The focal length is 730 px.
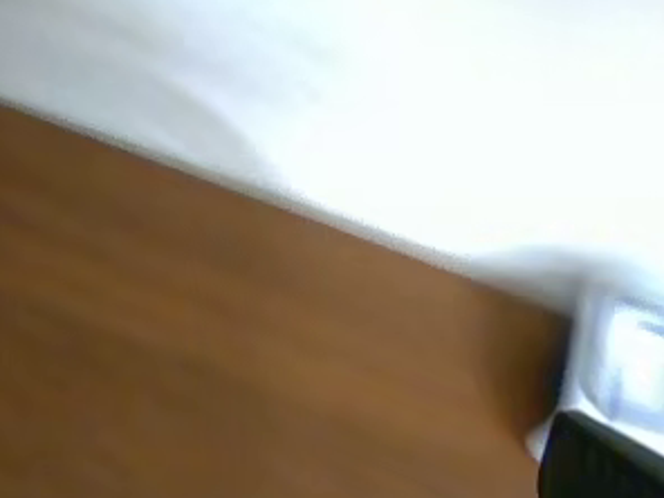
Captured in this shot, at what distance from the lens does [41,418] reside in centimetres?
46.6

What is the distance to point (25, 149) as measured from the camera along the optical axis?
539 mm

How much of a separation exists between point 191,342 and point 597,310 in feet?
0.93

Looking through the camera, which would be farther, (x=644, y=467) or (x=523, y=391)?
(x=523, y=391)

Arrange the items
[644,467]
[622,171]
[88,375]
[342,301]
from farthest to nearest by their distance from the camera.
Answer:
[342,301]
[622,171]
[88,375]
[644,467]

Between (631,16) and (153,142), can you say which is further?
(153,142)

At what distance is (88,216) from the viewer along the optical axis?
0.54 m

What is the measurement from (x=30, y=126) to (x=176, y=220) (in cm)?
14.1

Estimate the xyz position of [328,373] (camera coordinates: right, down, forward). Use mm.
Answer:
(-5, 90, 549)

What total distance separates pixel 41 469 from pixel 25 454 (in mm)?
14

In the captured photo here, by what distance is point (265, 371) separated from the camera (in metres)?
0.53

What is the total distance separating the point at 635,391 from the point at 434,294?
149 mm

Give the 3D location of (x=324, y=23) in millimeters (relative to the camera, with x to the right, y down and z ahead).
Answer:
(-6, -140, 452)

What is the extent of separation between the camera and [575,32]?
0.43 metres

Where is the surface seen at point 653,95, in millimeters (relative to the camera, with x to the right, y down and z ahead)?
(183, -91, 462)

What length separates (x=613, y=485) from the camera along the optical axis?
0.09 meters

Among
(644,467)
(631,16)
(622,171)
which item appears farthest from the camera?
(622,171)

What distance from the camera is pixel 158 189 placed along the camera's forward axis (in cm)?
56.3

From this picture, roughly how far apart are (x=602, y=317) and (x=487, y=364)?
9.1 cm

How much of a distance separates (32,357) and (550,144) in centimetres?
37.9

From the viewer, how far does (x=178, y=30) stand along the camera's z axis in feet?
1.56

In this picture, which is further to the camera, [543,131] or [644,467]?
[543,131]

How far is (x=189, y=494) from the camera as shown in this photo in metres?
0.48
